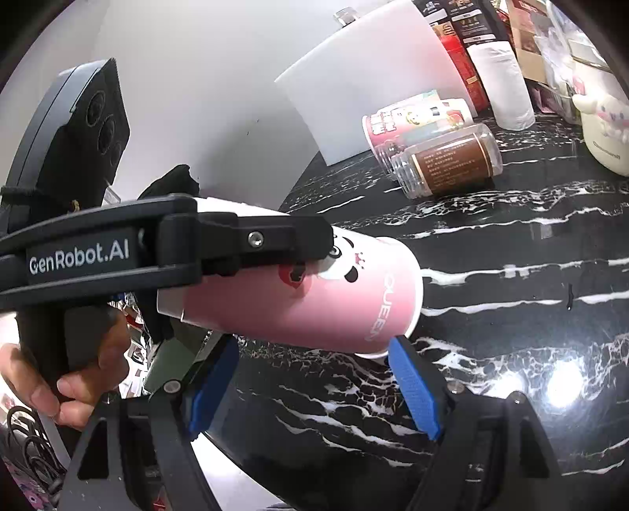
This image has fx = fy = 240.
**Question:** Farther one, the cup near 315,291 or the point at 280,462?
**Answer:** the point at 280,462

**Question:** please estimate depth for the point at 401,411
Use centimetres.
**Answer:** approx. 13.7 cm

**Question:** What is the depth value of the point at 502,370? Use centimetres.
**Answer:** approx. 10.9 cm

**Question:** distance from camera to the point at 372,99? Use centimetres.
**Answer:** approx. 36.3 cm

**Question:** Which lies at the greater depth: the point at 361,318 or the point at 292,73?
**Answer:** the point at 292,73

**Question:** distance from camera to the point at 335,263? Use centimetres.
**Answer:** approx. 11.2 cm

